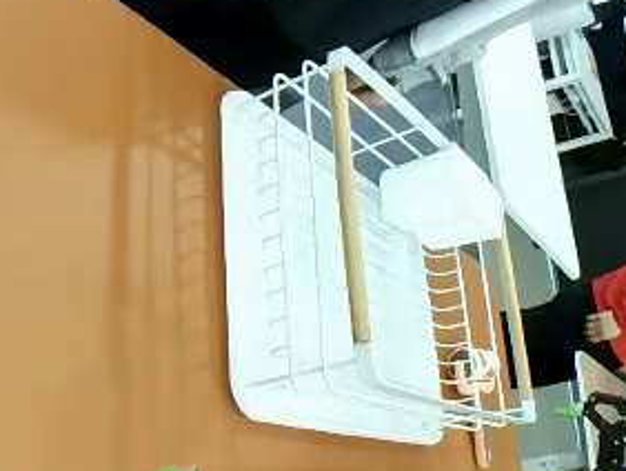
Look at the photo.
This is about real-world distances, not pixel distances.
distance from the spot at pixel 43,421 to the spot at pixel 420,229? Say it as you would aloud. Six hundred fifteen millimetres.
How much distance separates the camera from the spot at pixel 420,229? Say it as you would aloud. Nine hundred ninety-six millimetres.
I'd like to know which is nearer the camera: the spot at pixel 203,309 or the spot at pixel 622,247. The spot at pixel 203,309.
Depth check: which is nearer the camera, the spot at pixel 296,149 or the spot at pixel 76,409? The spot at pixel 76,409.
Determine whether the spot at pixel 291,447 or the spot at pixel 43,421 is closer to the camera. The spot at pixel 43,421.
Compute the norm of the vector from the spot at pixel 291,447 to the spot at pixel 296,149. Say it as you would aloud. Three hundred sixteen millimetres.
